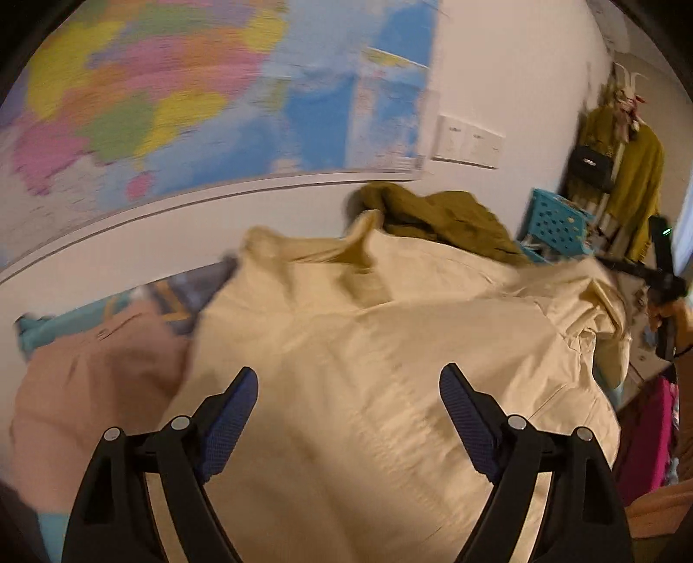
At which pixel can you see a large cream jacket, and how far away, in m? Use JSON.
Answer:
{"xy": [390, 347], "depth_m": 0.282}

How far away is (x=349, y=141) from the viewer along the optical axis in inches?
13.09

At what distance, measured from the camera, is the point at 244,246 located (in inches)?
13.25

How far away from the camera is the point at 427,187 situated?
18.35 inches

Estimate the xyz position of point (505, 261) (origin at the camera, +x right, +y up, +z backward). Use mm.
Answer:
(294, 57, -430)

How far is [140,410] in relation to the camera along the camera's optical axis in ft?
0.534

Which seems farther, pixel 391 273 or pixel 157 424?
pixel 391 273

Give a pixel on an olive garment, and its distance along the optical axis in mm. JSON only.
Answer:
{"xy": [446, 217], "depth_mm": 416}

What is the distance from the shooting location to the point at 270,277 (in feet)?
1.063

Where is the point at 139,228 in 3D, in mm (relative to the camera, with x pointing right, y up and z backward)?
(-252, 77, -244)

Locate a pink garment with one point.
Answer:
(95, 390)

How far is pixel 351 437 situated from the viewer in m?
0.190

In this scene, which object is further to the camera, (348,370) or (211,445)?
(348,370)

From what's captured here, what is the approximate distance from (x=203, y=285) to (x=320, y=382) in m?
0.212

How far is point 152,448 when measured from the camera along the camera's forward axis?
0.165 ft

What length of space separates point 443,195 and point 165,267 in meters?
0.468

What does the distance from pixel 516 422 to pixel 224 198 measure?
0.345 meters

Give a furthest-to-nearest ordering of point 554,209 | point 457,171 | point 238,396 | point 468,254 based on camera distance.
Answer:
point 554,209, point 457,171, point 468,254, point 238,396

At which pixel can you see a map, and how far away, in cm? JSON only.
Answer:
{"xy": [217, 95], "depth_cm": 20.9}

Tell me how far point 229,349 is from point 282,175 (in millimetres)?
225

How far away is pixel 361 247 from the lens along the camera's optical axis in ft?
1.116
